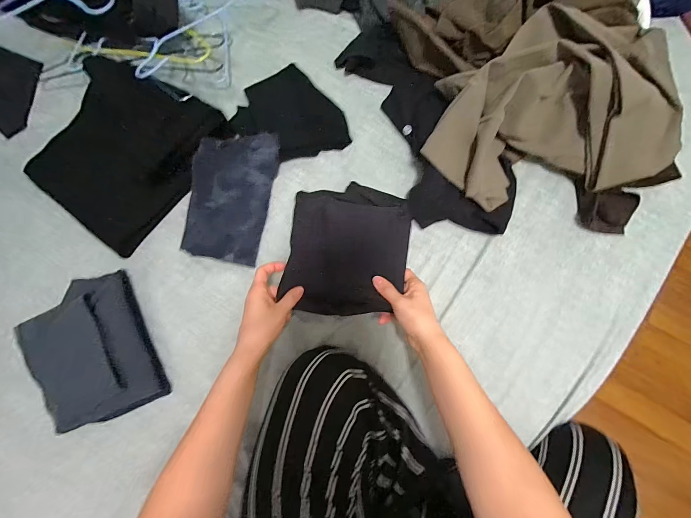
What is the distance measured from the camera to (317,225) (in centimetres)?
48.8

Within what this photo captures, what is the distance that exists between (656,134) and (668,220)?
15.6 cm

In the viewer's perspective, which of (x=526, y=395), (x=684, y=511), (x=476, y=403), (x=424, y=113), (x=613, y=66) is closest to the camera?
(x=476, y=403)

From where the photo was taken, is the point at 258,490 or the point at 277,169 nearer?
the point at 258,490

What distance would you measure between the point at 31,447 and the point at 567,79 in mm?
1003

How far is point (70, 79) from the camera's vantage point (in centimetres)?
60.0

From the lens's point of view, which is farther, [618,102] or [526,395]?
[526,395]

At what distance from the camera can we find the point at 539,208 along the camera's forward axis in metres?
0.504

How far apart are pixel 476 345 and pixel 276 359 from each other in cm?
32.9

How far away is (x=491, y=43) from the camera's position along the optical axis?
44.1cm

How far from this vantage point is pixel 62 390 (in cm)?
45.0

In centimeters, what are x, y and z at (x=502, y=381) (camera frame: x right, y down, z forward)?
(24.4, 19.1, 46.8)

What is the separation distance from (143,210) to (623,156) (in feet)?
2.472

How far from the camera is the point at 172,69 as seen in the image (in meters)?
0.577

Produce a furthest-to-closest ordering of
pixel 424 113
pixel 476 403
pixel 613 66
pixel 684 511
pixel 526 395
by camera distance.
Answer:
pixel 684 511
pixel 424 113
pixel 526 395
pixel 613 66
pixel 476 403

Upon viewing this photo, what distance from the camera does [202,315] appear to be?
1.680 ft

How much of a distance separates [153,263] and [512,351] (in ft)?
2.029

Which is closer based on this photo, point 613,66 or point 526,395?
point 613,66

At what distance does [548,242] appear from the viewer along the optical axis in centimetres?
49.2

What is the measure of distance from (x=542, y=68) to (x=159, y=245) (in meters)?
0.643

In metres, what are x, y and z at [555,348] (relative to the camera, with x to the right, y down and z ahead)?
(0.322, 0.137, 0.460)

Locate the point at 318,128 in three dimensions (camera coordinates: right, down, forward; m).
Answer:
(-0.050, -0.238, 0.547)

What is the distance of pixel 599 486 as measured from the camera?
1.270 ft
